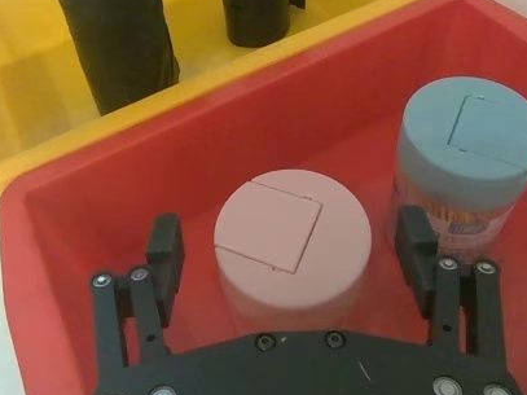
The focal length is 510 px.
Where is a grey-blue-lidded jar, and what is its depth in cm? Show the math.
Position in the image: (471, 139)
Edges: (400, 132), (522, 193)
Span in the image = √((522 − 400)² + (193 − 132)²) = 136 px
Real span ≈ 4.6 cm
Distance = focal length × real span / span in the image = 510 × 4.6 / 136 = 17.2 cm
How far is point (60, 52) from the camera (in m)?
0.352
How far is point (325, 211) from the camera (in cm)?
16.1
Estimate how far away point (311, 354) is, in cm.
10.9
